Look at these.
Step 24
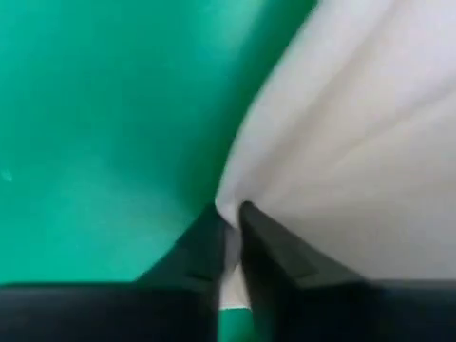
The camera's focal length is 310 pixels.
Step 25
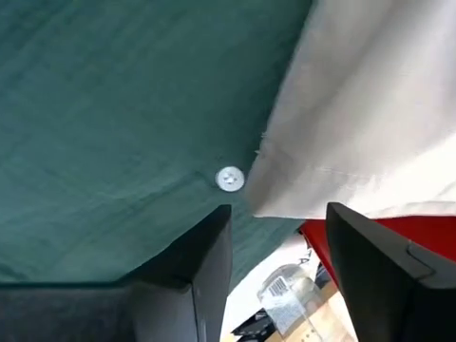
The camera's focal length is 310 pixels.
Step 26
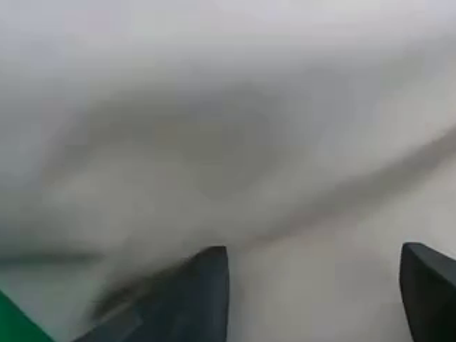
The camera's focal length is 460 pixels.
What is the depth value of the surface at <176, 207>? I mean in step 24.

I'd say 0.099 metres.

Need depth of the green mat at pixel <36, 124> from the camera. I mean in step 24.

Looks like 0.075 metres.

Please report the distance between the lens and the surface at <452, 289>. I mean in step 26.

Looks like 0.075 metres.

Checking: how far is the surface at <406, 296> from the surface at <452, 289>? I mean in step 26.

They're about 0.022 metres apart.

